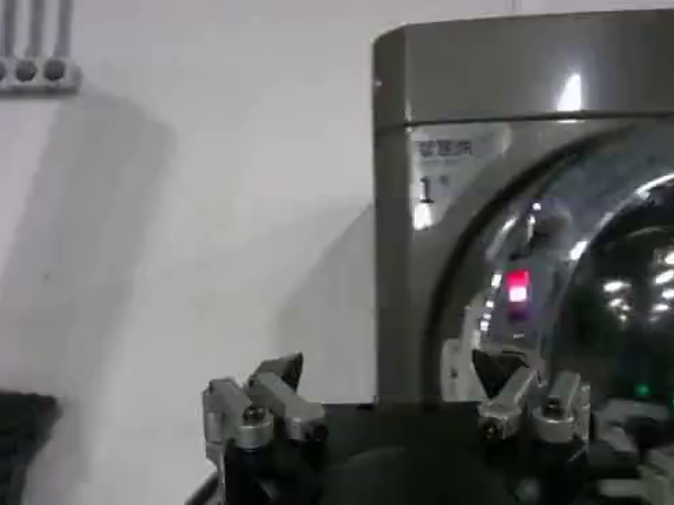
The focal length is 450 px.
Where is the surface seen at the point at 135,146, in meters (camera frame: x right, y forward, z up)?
(-0.592, 1.385, 0.314)

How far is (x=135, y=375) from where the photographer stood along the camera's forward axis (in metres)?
1.264

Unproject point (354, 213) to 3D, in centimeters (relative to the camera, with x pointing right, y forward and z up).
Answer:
(5.3, 128.0, 11.0)

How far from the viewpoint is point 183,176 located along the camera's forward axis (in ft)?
4.441

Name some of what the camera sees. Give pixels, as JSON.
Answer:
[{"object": "dryer door", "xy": [577, 179]}]

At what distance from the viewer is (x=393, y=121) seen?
21.72 inches

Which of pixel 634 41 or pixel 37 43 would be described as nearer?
pixel 634 41

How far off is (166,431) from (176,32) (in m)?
1.174

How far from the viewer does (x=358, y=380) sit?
1205 mm

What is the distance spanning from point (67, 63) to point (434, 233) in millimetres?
1405

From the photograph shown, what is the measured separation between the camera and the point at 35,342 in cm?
131.2

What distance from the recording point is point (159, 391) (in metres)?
1.250

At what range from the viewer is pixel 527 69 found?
52.0 centimetres

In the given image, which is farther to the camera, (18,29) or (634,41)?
(18,29)

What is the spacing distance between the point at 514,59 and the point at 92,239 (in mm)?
1240

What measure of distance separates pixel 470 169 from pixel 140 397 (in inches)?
43.78

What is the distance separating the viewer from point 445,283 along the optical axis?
51.6cm
